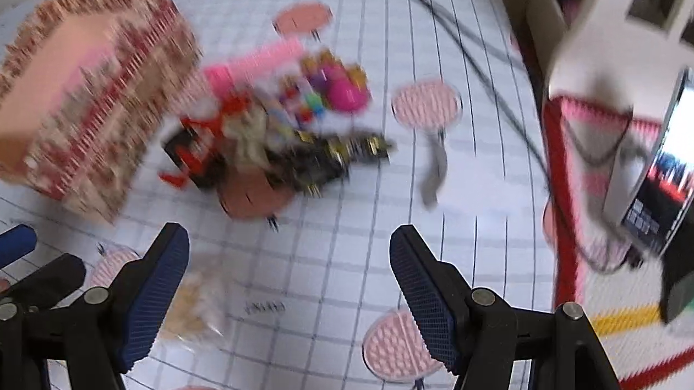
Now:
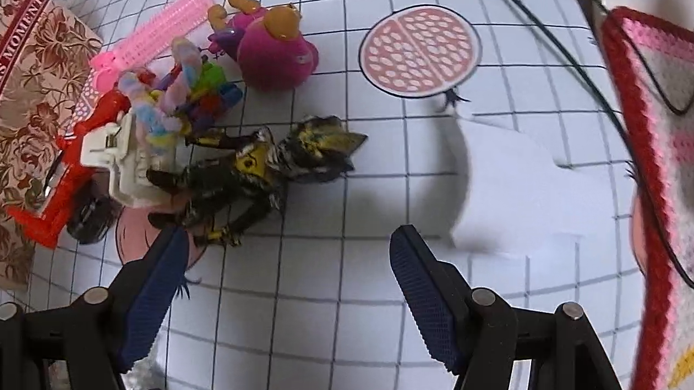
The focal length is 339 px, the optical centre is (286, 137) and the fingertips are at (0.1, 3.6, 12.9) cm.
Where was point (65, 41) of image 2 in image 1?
[182, 47]
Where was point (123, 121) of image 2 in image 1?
[255, 115]
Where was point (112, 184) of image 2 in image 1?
[241, 152]
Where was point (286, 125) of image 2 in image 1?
[348, 135]
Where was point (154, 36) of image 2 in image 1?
[261, 64]
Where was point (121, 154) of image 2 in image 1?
[256, 134]
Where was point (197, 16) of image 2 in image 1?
[292, 58]
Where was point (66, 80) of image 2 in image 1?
[177, 75]
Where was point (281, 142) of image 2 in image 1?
[356, 143]
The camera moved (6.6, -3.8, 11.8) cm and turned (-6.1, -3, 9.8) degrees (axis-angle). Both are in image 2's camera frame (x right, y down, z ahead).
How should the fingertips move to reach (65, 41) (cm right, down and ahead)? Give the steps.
In image 1: (182, 47)
Lens distortion: too large to triangulate
Depth ≈ 22.5 cm
Right of the camera ≈ -17.9 cm
Down from the camera ≈ -7.8 cm
Offset = (right, down, depth) − fingertips = (-17.9, -7.8, 22.5) − (0.1, 3.6, 12.9) = (-18.0, -11.4, 9.6) cm
Is that point where the fingertips would close? no
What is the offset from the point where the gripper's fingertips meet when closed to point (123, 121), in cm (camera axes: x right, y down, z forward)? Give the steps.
In image 1: (255, 115)
Lens distortion: too large to triangulate
Depth ≈ 15.4 cm
Right of the camera ≈ -8.1 cm
Down from the camera ≈ -0.8 cm
Offset = (right, down, depth) − fingertips = (-8.1, -0.8, 15.4) − (0.1, 3.6, 12.9) = (-8.2, -4.4, 2.5) cm
Is that point where the fingertips would close? no
